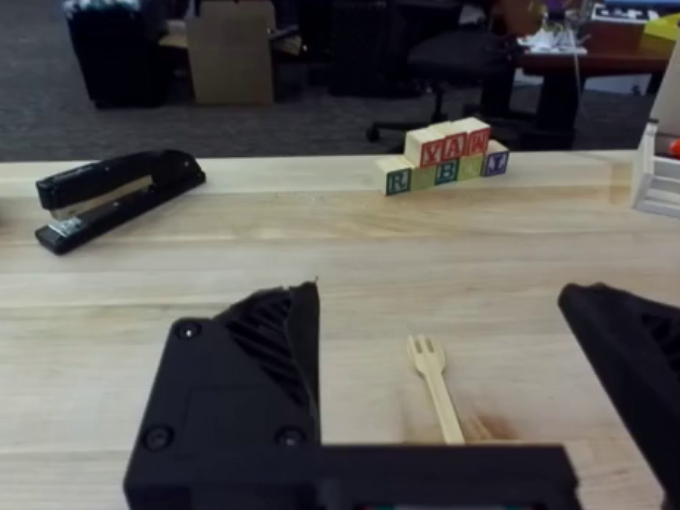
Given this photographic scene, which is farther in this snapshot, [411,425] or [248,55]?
[248,55]

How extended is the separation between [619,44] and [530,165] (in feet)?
3.406

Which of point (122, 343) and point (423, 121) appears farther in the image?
point (423, 121)

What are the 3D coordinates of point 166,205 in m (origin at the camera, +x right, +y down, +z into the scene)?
(-0.184, -0.053, 0.561)

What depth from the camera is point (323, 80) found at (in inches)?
133.89

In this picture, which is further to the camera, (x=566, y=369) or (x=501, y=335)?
(x=501, y=335)

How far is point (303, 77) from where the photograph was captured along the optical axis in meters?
3.508

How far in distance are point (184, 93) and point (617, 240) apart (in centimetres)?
318.8

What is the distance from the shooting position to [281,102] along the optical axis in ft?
10.434

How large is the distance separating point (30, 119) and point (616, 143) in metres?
3.093

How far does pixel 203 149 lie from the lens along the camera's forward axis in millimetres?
2672

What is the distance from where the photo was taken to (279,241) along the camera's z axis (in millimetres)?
508

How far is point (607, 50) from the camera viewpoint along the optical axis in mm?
1390

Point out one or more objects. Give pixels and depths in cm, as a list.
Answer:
- fork (433,382): 37.0 cm

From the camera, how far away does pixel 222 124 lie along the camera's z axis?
2.921 m

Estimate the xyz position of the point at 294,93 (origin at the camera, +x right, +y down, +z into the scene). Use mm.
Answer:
(-283, -995, 3292)

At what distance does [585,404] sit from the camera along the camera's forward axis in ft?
1.183

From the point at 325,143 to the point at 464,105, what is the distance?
821 mm
